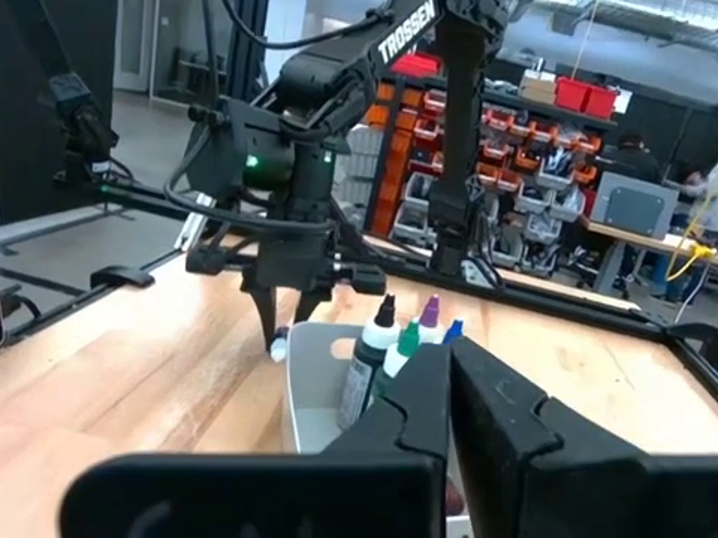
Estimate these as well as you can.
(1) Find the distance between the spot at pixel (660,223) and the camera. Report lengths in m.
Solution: About 1.9 m.
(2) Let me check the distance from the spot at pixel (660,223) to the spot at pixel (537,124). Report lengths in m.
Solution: About 0.7 m.
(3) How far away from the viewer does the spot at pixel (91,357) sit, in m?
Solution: About 0.4 m.
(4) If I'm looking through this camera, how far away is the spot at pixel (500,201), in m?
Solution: About 2.0 m.
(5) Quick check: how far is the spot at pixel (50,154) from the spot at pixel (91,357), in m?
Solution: About 2.4 m.
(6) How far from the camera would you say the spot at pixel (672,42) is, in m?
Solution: About 3.4 m.
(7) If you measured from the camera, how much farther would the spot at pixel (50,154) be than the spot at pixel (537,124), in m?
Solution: About 0.5 m.
